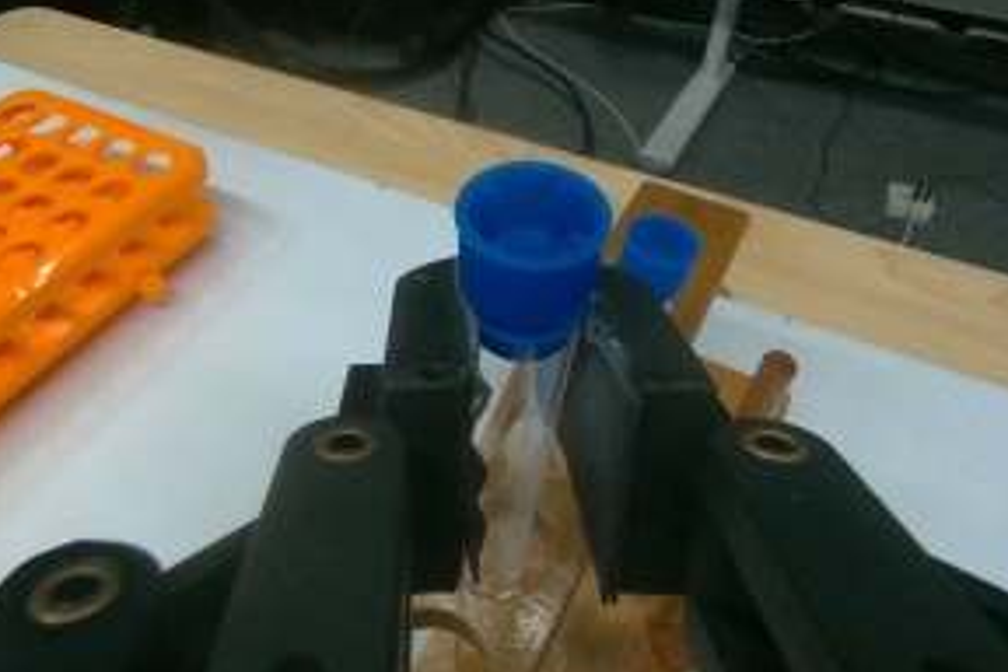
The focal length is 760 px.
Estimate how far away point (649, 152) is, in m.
1.463
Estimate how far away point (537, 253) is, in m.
0.076
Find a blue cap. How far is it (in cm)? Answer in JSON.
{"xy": [530, 208], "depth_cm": 7.5}
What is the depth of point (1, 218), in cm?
29.9
